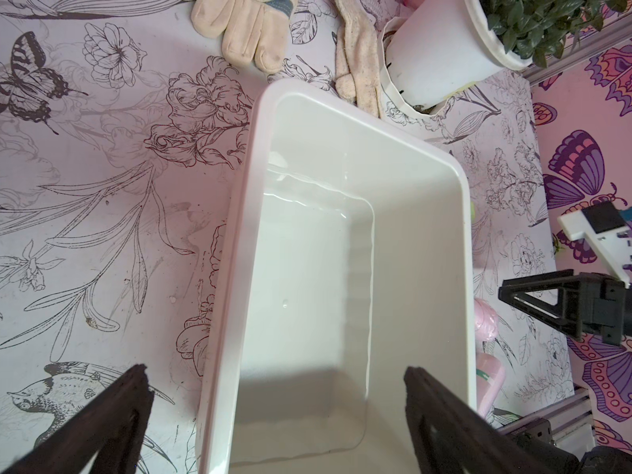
the surface at (364, 249) or the surface at (79, 326) farther away:
the surface at (364, 249)
estimated depth of the surface at (364, 405):
32.0 cm
d(the surface at (79, 274), the surface at (393, 156)):
29.5 cm
straight-line distance the surface at (226, 40) to the surface at (364, 249):
28.1 cm
proximity winner the surface at (79, 274) vs the surface at (544, 231):
the surface at (79, 274)
the surface at (226, 40) depth:
28.9 cm
point-to-point distance the surface at (79, 326)–the surface at (364, 405):
30.1 cm
